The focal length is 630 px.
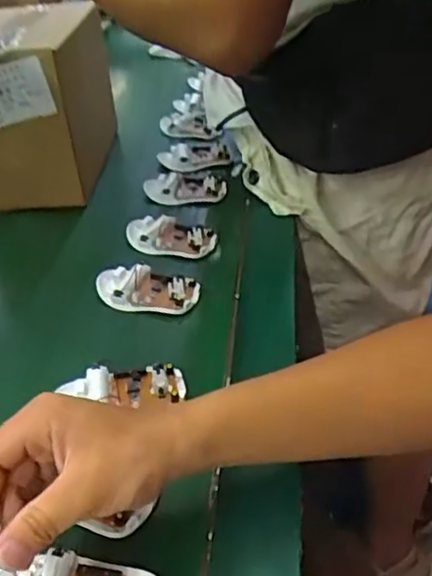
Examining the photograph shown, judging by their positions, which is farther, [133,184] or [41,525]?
[133,184]

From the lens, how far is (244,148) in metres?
0.750

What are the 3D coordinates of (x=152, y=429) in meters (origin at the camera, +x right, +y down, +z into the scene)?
(-0.033, 0.074, 0.323)

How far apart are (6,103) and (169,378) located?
15.25 inches

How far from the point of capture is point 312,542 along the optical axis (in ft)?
3.463

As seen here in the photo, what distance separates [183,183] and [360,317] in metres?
0.273

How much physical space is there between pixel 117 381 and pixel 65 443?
0.158m

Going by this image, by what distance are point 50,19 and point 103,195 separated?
9.95 inches

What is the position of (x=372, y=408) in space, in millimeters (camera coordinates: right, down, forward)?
(91, 71, 368)

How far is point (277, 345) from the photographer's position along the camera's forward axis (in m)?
0.630

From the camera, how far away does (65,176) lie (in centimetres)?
72.8

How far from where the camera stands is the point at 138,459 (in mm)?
317

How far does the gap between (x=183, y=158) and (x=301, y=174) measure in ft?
0.663

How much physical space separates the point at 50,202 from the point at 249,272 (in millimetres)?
269

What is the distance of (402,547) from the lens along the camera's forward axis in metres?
1.081

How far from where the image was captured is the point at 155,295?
1.893ft

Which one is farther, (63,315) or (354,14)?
(63,315)

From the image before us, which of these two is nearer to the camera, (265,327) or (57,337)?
(265,327)

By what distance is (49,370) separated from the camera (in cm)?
71.0

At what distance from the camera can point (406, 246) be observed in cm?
76.5

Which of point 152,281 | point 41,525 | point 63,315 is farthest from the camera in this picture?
point 63,315

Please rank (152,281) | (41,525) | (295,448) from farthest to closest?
1. (152,281)
2. (295,448)
3. (41,525)

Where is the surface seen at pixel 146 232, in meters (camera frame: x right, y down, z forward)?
(-0.073, -0.059, 0.661)
